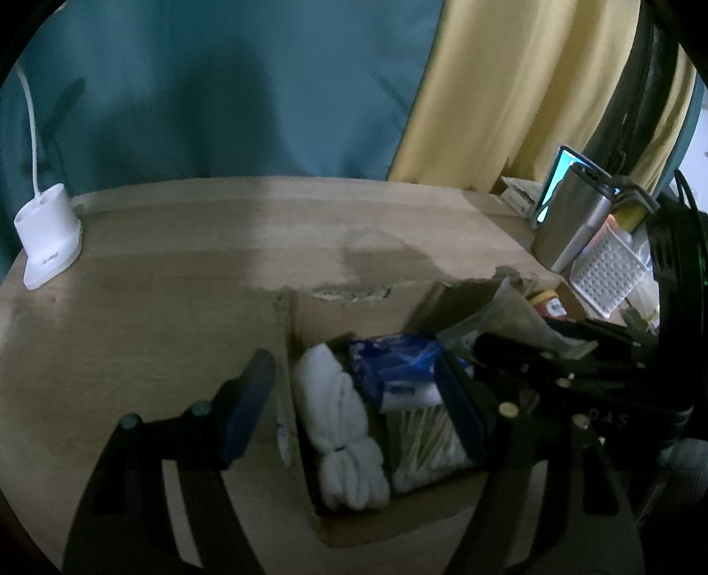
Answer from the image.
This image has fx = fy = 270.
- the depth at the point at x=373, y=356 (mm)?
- 147 mm
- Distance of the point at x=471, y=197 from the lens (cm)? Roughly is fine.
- 45 cm
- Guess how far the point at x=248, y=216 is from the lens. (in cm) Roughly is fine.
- 29 cm
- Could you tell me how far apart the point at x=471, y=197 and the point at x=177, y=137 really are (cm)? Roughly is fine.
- 49 cm
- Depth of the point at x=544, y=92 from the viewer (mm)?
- 333 mm
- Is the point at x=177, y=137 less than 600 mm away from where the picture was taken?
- Yes
